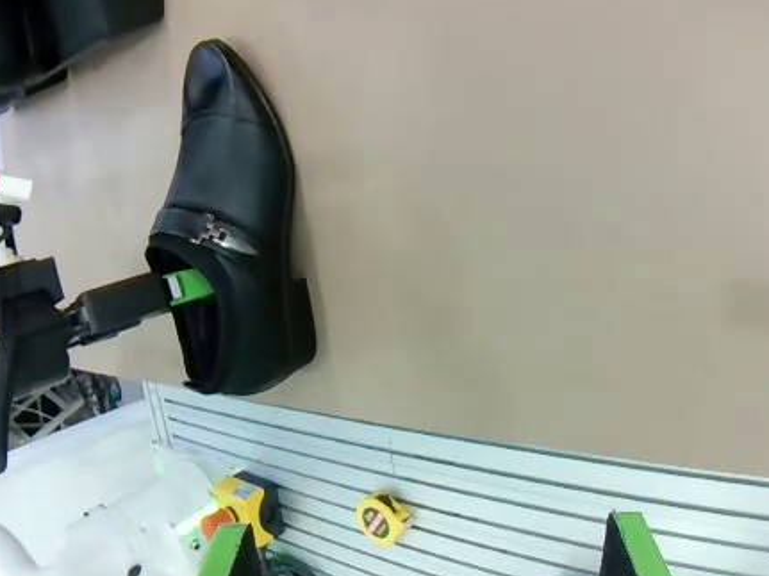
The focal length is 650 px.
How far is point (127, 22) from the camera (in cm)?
48.2
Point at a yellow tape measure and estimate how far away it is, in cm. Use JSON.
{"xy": [382, 518], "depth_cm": 70.3}
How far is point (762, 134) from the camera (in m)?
0.278
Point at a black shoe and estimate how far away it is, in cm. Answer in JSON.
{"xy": [220, 227], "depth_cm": 43.6}
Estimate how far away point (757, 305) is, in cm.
30.4
